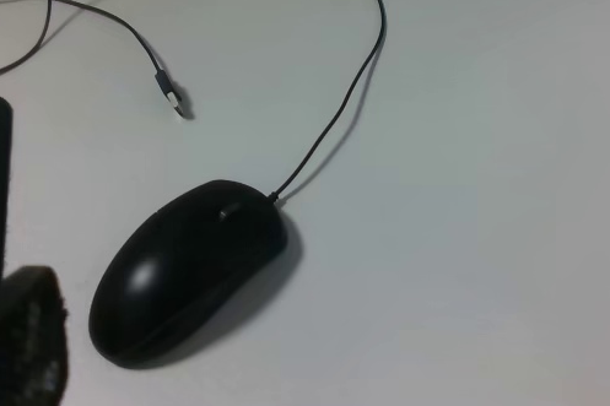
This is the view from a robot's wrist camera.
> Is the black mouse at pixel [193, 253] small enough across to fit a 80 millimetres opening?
Yes.
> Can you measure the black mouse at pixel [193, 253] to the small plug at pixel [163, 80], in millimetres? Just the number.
145
